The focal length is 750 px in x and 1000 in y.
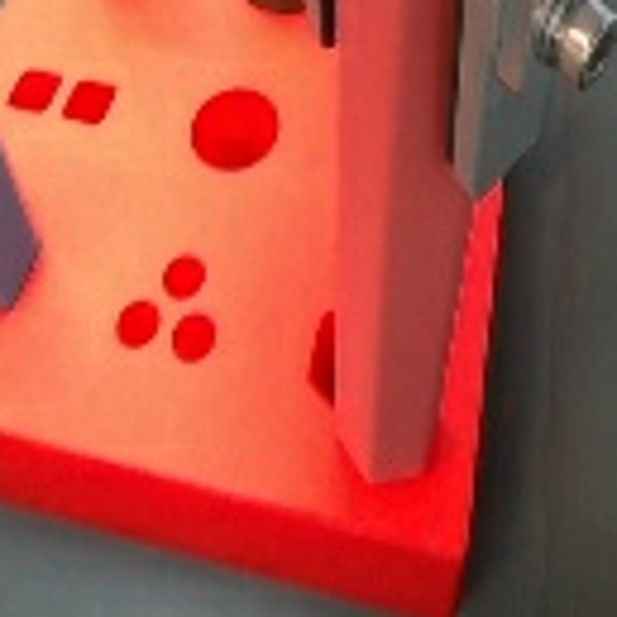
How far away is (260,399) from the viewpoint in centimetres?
24.8

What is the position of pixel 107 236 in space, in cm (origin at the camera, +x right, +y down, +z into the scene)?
(-7.3, -2.0, 28.1)

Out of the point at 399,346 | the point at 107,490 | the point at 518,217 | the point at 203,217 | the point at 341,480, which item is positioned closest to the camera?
the point at 399,346

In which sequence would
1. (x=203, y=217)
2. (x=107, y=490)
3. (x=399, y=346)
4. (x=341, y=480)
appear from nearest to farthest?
(x=399, y=346), (x=341, y=480), (x=107, y=490), (x=203, y=217)

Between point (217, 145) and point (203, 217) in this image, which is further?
point (217, 145)

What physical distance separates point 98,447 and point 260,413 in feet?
0.166

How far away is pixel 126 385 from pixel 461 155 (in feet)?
0.489

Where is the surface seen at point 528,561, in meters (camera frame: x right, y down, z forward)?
(0.070, 0.060, 0.237)

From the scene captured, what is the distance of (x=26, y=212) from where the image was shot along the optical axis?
0.269m

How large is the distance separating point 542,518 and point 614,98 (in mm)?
137

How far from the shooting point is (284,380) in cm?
25.0

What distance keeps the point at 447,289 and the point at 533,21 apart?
0.075 m

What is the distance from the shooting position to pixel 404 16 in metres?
0.127

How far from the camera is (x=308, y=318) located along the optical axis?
26.0 centimetres

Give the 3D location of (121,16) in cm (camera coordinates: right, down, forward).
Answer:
(-8.3, -9.8, 33.6)

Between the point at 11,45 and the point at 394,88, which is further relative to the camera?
the point at 11,45

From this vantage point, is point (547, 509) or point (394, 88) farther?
point (547, 509)

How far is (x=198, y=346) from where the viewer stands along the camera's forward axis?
0.888ft

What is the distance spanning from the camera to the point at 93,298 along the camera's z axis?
10.59 inches

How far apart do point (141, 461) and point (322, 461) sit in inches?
2.21

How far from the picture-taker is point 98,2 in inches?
13.45

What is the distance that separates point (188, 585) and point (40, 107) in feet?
0.550

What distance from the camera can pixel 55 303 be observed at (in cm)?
26.9
